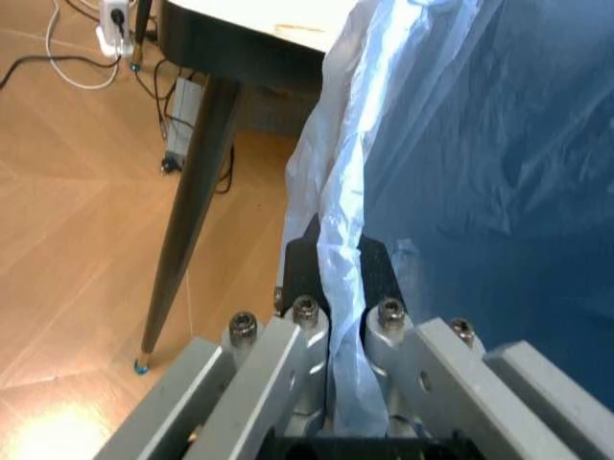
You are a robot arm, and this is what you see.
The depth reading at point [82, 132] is 90 centimetres.
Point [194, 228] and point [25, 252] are 59 centimetres apart.
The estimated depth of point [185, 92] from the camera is 106 centimetres.
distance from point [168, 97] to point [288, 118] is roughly 43 centimetres
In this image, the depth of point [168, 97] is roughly 108 centimetres.
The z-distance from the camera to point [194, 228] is 44 centimetres.
